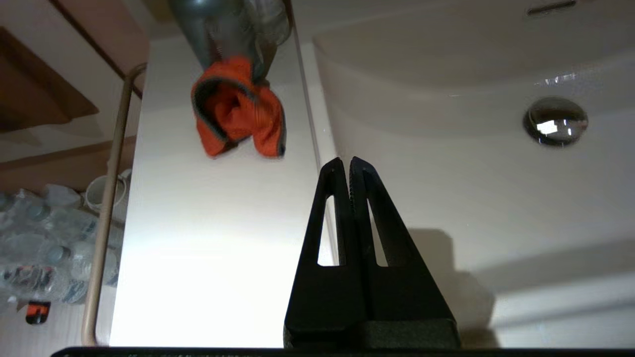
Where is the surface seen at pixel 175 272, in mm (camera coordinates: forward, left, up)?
(338, 150, -95)

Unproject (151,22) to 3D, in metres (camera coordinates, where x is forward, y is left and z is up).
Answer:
(0.486, 0.254, 0.245)

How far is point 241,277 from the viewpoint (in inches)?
12.82

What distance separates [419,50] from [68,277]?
0.780 metres

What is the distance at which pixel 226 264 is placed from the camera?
1.096ft

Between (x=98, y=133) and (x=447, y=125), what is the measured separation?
0.729 meters

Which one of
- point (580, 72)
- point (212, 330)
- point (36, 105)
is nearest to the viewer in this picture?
point (212, 330)

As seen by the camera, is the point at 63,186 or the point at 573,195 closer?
the point at 573,195

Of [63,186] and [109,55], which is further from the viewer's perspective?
[63,186]

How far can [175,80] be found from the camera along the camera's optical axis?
1.519 feet

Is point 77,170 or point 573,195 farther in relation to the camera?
point 77,170

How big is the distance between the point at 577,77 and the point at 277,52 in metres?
0.416

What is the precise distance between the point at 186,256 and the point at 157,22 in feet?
1.209

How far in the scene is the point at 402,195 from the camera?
377 mm

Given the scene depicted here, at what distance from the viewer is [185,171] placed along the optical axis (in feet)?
1.282

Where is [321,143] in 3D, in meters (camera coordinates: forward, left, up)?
(0.309, -0.003, 0.038)

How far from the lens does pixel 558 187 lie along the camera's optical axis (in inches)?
14.80

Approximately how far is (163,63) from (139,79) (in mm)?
59

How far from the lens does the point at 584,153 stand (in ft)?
1.285

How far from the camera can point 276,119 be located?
0.379m

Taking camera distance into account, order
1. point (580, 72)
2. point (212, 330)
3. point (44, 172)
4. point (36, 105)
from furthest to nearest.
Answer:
point (44, 172) → point (36, 105) → point (580, 72) → point (212, 330)

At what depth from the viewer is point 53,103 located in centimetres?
57.4

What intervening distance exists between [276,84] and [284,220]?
0.643 feet
